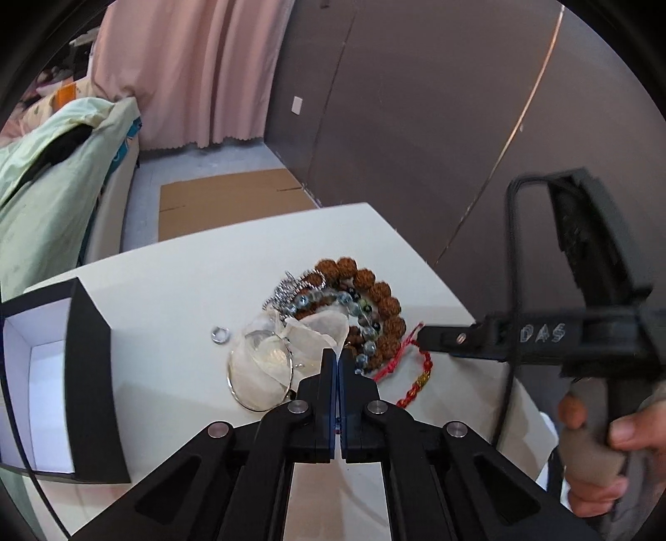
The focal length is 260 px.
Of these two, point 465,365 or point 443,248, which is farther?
point 443,248

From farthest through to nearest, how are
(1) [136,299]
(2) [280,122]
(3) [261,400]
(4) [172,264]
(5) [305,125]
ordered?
(2) [280,122], (5) [305,125], (4) [172,264], (1) [136,299], (3) [261,400]

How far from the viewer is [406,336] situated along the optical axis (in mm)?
196

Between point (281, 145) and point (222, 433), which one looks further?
point (281, 145)

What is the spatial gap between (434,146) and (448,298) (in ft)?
1.622

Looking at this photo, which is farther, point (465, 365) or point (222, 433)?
point (465, 365)

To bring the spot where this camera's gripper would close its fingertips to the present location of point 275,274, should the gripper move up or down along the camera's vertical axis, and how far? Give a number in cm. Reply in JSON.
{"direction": "up", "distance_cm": 4.7}

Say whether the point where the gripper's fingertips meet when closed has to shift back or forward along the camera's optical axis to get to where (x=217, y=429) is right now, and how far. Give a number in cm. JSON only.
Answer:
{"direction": "back", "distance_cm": 6.8}

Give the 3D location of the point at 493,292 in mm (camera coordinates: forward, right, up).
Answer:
(516, 367, -7)

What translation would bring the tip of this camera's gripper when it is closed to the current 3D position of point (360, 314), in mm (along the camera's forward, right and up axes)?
(32, 16, 19)

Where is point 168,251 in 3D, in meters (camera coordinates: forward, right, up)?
(0.192, -0.149, 0.033)

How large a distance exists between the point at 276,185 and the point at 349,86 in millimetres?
574

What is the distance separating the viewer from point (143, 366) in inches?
5.09

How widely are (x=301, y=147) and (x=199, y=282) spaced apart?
1.106 metres

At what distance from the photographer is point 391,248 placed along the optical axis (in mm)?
262

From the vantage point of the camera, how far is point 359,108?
697 mm

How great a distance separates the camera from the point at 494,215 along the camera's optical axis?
46.7 cm

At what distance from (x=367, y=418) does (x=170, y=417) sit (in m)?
0.123

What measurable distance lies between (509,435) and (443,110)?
0.656m

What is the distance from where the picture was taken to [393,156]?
657mm

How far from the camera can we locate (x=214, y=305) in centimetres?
17.4

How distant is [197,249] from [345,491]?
0.218 m

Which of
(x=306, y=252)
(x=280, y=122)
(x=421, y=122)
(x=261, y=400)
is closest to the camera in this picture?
(x=261, y=400)

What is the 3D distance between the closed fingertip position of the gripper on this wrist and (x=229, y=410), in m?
0.073

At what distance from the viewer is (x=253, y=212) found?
3.077ft

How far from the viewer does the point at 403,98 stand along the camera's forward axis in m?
0.553

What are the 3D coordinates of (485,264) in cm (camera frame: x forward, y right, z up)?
(51.9, 34.9, 5.7)
